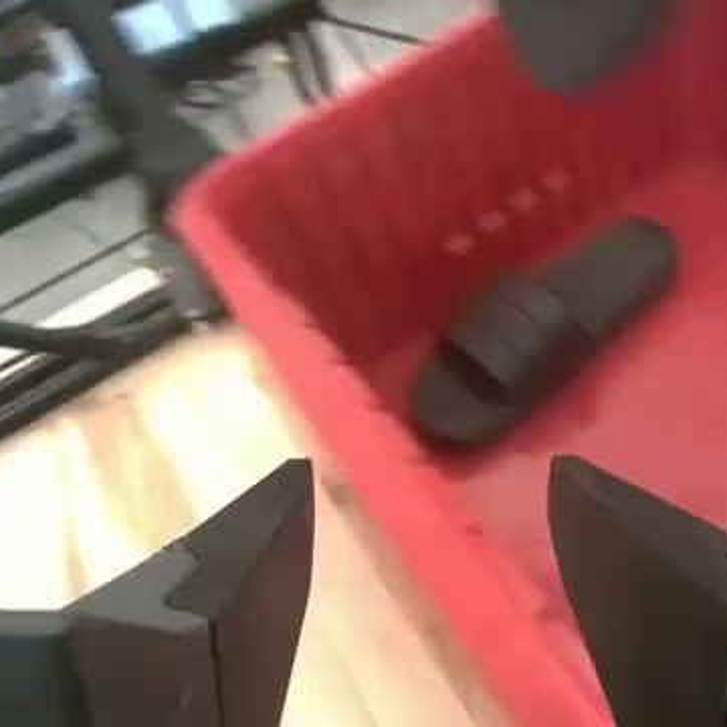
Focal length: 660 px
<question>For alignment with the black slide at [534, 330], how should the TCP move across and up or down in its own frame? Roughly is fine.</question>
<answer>right: 10 cm and down: 8 cm</answer>
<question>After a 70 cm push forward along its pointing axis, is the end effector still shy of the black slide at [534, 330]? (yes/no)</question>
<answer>no</answer>
